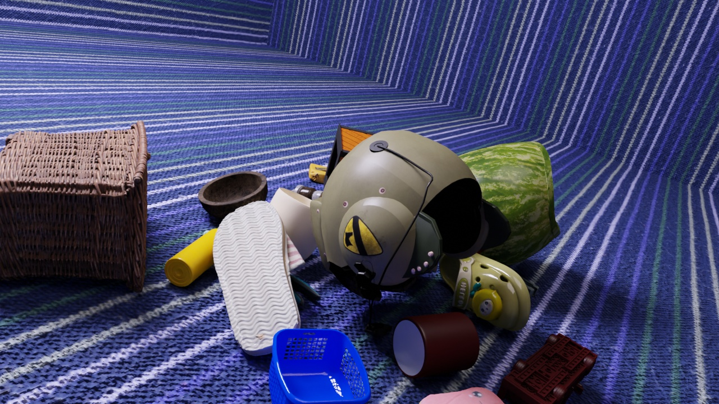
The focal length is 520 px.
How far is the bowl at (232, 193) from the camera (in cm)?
91.5
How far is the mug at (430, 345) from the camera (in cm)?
66.2
